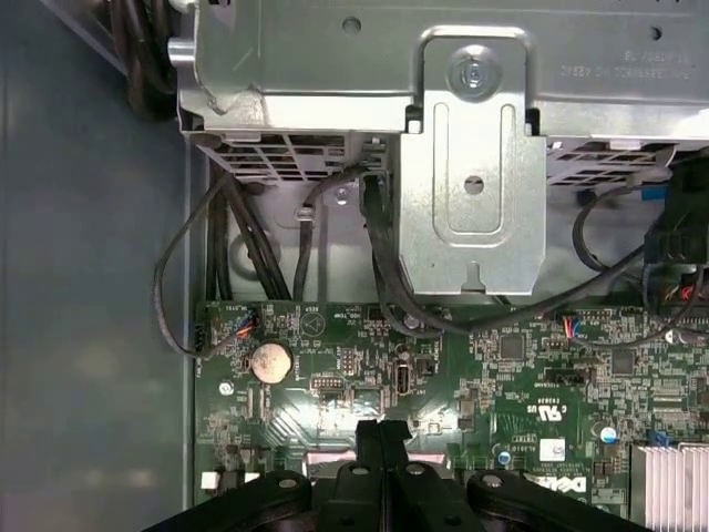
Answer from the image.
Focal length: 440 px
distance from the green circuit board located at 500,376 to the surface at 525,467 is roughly 1.9 inches
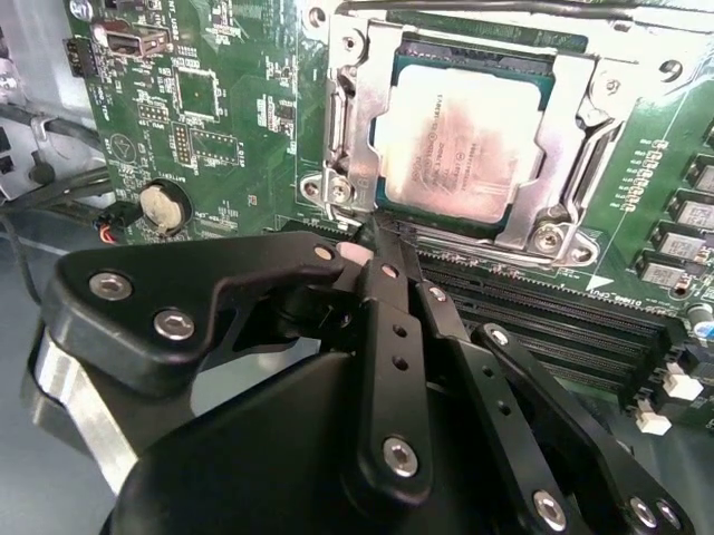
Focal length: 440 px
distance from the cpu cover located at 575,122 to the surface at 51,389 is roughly 5.1 inches
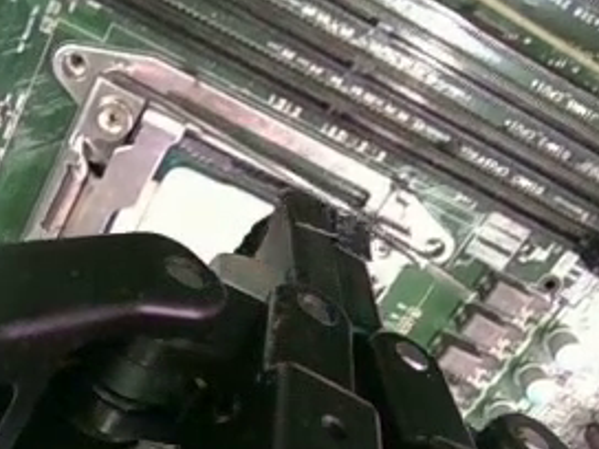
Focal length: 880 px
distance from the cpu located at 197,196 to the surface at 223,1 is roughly 1.7 inches
